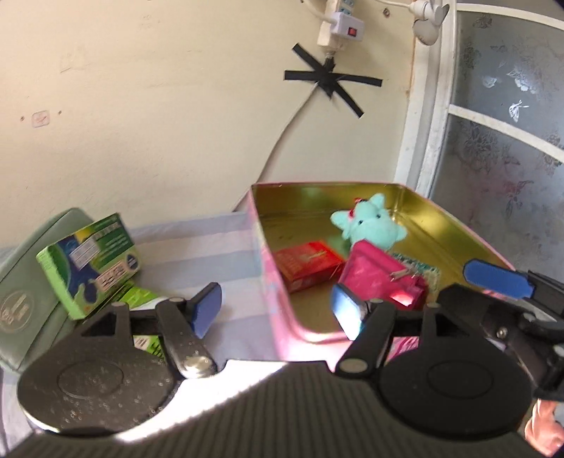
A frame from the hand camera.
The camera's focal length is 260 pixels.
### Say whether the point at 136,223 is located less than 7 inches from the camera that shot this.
no

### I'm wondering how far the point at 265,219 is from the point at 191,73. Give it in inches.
around 10.4 inches

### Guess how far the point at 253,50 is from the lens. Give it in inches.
around 13.7 inches

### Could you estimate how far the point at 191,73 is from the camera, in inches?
around 13.0 inches

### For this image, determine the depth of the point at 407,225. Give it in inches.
around 17.7 inches

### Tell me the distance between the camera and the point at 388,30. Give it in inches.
around 15.9 inches

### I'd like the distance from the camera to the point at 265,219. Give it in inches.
around 17.2 inches

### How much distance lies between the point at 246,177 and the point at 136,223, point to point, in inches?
around 8.2 inches

